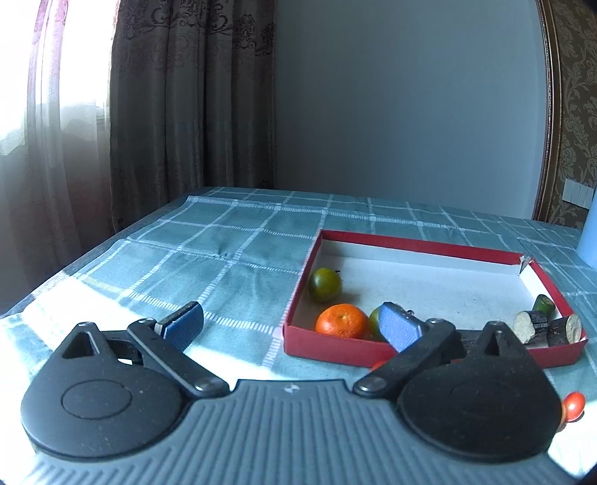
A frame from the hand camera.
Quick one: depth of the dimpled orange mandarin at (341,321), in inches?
8.0 inches
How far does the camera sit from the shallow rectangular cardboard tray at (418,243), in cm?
34.0 centimetres
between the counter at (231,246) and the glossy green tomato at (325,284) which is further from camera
the counter
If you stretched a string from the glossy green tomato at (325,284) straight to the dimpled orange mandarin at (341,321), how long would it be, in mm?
60 millimetres
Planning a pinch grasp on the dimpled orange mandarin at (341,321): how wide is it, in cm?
4.2 centimetres
